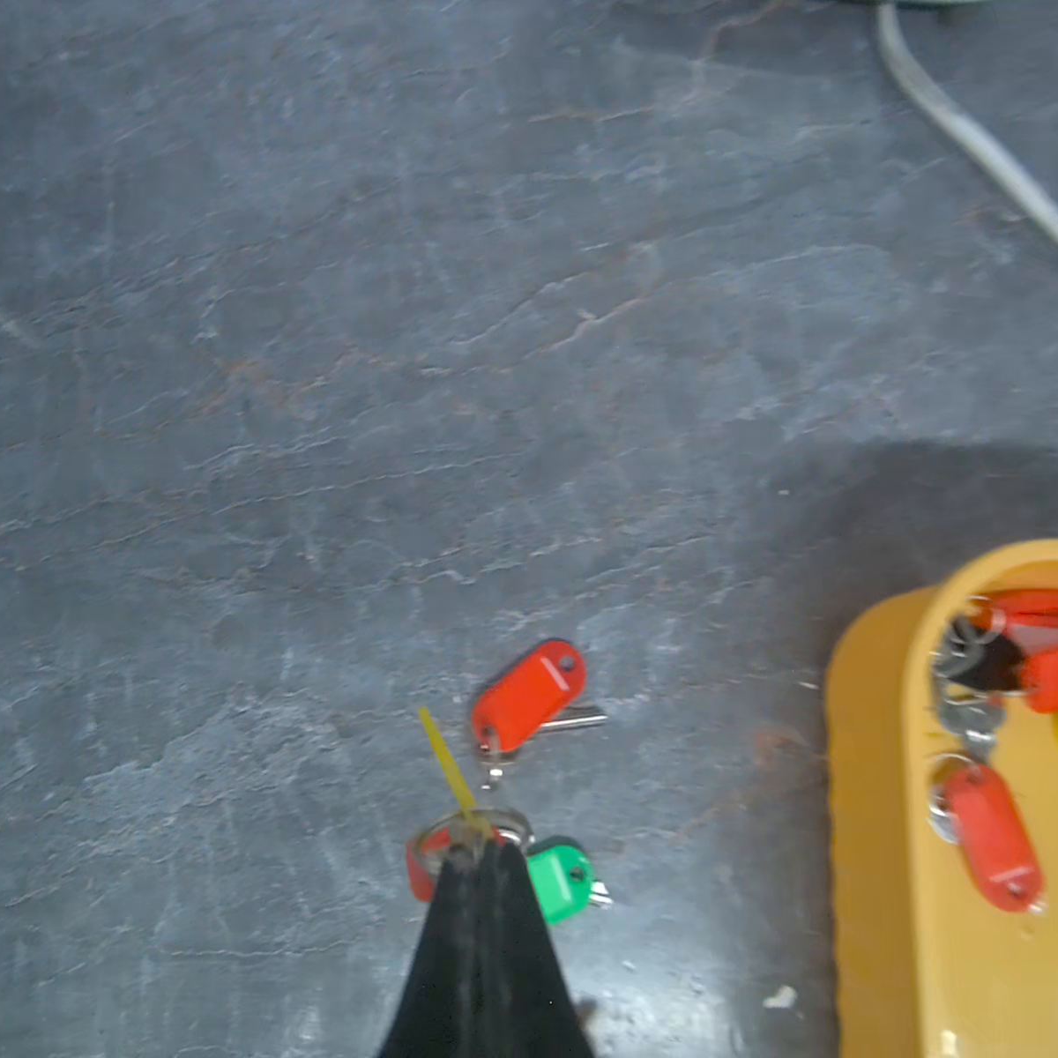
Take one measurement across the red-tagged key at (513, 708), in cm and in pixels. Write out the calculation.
True span ≈ 4.9 cm
Opposite edges: (478, 739), (578, 652)
Span in pixels = √((578 − 478)² + (739 − 652)²) = 133 px
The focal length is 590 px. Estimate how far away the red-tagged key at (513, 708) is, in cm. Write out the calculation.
Depth = focal length × true span ÷ span in pixels = 590 × 4.9 ÷ 133 = 21.7 cm
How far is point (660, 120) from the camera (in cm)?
26.9
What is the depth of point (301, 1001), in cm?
21.4
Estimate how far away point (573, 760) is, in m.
0.23
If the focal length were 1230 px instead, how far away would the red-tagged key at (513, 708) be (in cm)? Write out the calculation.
Depth = focal length × true span ÷ span in pixels = 1230 × 4.9 ÷ 133 = 45.3 cm
